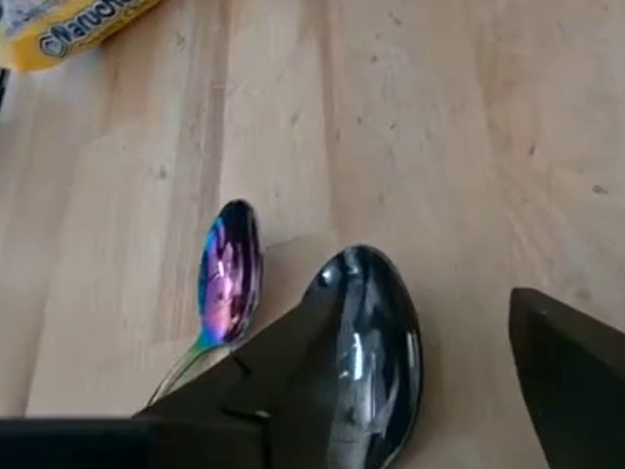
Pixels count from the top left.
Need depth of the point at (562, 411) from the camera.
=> About 79 mm from the camera.
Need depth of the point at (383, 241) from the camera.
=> About 140 mm from the camera.
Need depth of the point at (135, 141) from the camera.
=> About 231 mm from the camera.
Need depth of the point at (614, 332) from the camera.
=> About 78 mm from the camera.
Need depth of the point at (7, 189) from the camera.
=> About 288 mm from the camera.
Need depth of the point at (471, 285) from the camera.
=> About 121 mm from the camera.
